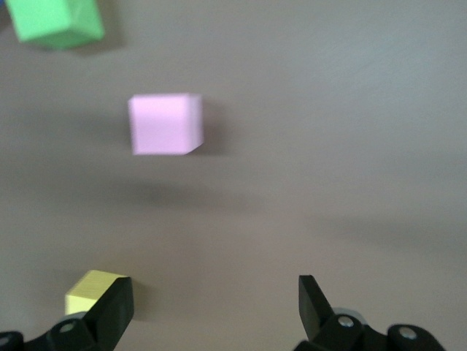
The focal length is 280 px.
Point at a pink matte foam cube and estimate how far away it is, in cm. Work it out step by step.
Position in the image: (166, 122)
Edges: (165, 94), (166, 154)
Span in the image = sqrt((166 - 165)^2 + (154 - 94)^2) = 60 px
True span: about 5.7 cm
Distance from the camera = focal length * true span / span in the image = 280 * 5.7 / 60 = 26.6 cm
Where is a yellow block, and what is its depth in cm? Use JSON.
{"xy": [91, 287], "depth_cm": 37.3}
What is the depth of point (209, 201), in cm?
37.2
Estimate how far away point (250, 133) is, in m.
0.34
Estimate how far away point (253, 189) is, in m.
0.36
